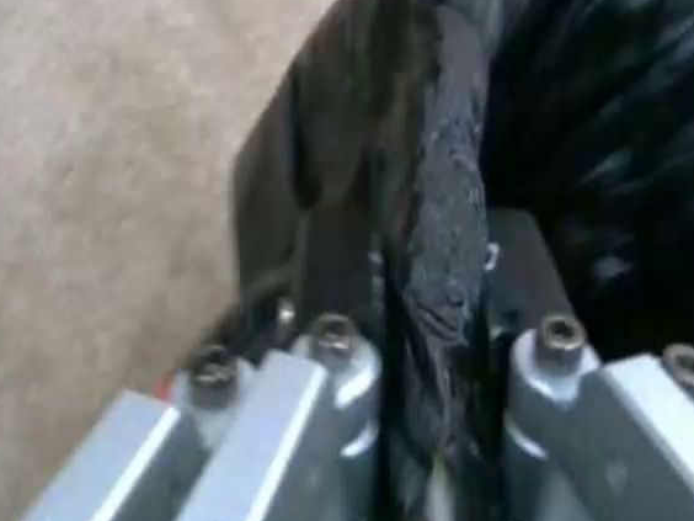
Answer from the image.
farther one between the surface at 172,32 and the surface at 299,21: The surface at 299,21.
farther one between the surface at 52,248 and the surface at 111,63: The surface at 111,63.
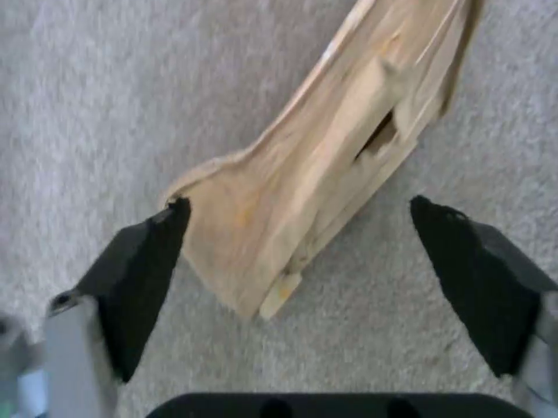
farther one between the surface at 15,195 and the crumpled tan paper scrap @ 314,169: The surface at 15,195.
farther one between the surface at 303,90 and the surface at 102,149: The surface at 102,149.
